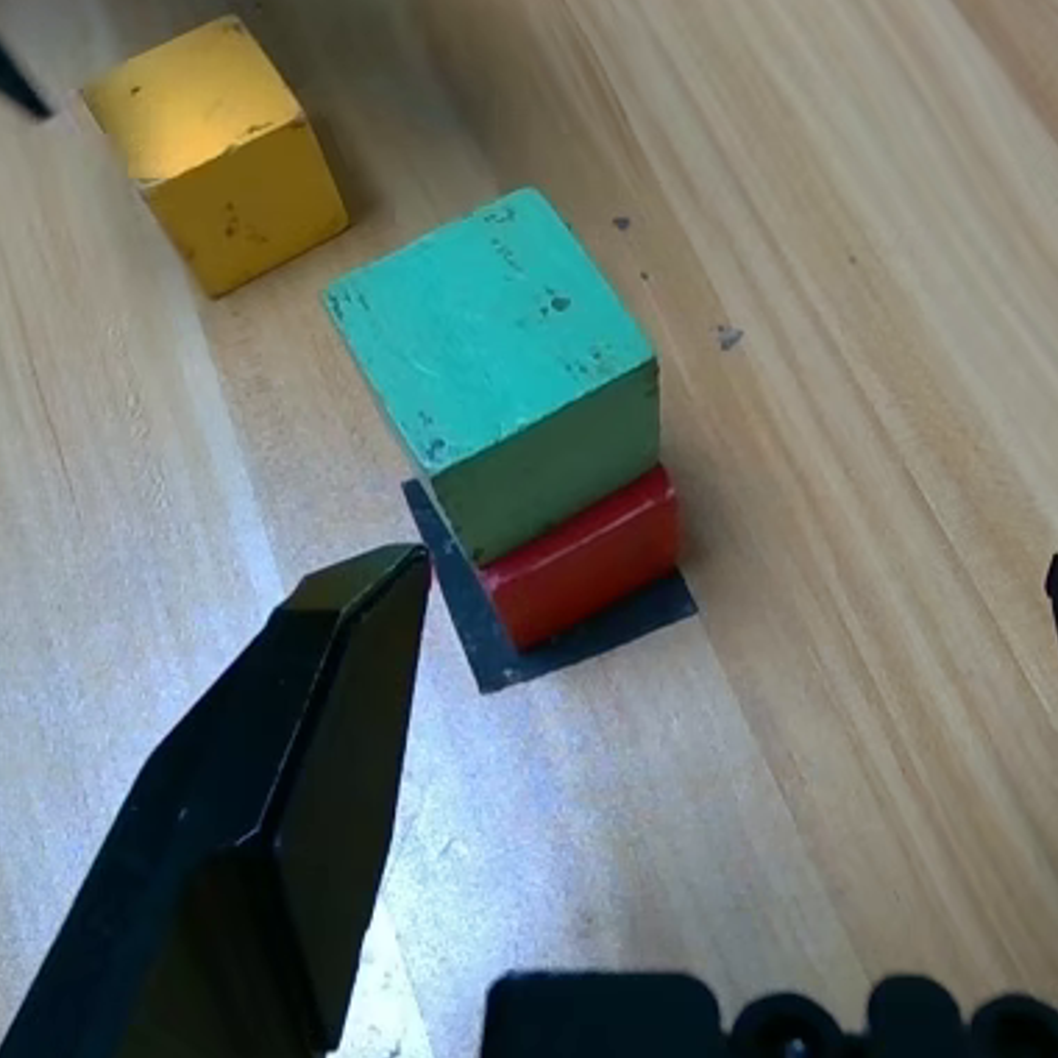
Determine whether the yellow block near [218, 154] is wider than 80 mm.
Options: Yes | No
=> No
Based on this photo, what's the distance between the yellow block near [218, 154] and the green block near [505, 371]?
Options: 79 mm | 115 mm | 54 mm
=> 115 mm
In terms of distance to the camera, which is greater: the yellow block near [218, 154] or the red block near [586, 558]?
Options: the red block | the yellow block
=> the yellow block
